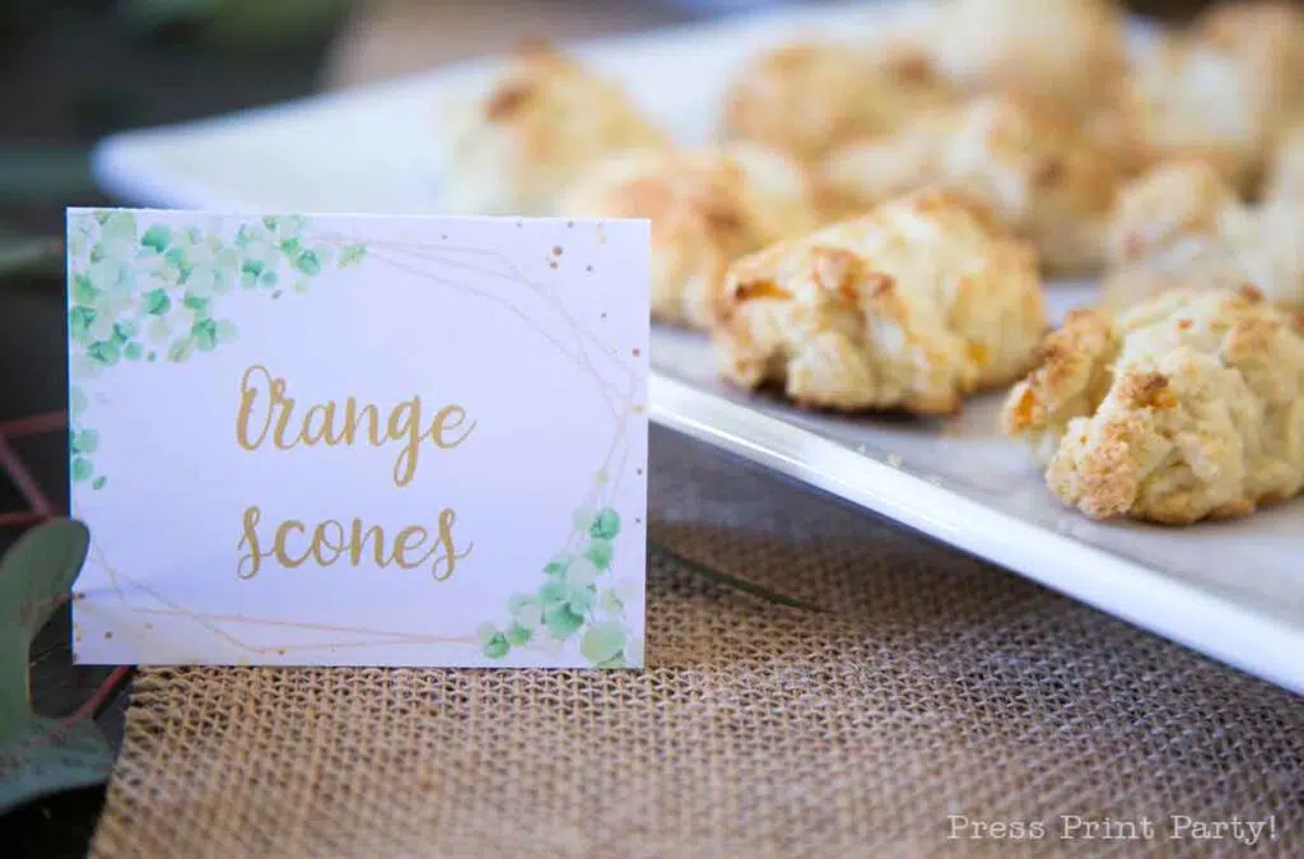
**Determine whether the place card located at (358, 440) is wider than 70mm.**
yep

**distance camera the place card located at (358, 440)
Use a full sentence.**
The photo places the place card located at (358, 440) at a depth of 320mm.

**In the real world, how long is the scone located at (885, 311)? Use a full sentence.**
Measured end to end, the scone located at (885, 311) is approximately 60mm.

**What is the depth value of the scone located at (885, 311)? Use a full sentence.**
The range from the camera to the scone located at (885, 311) is 369mm.

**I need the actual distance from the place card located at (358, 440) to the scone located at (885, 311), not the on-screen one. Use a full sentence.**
The real-world distance between the place card located at (358, 440) and the scone located at (885, 311) is approximately 102mm.

